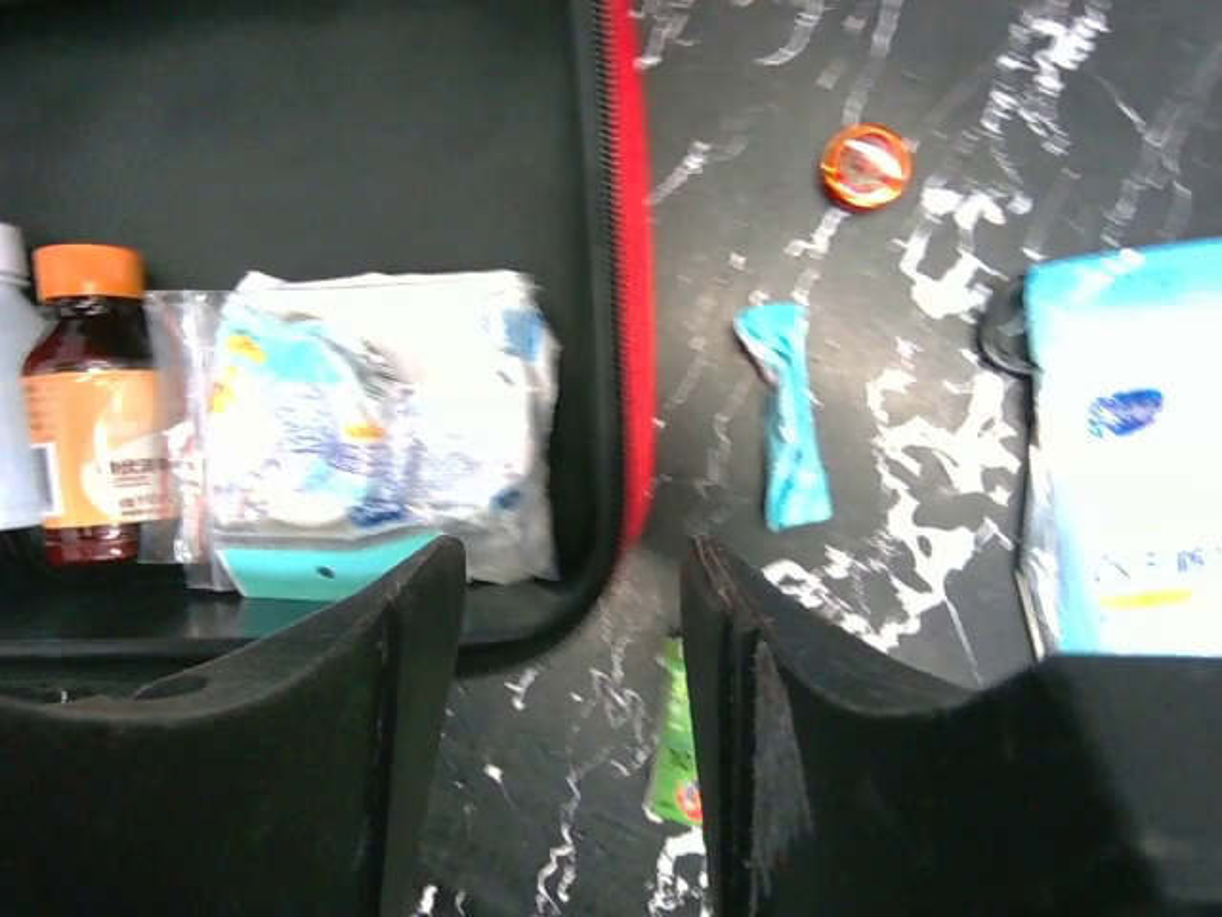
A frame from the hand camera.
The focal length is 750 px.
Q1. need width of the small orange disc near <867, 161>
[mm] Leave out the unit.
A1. 27

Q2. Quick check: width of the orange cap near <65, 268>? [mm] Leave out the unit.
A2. 15

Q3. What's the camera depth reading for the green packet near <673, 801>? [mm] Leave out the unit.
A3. 244

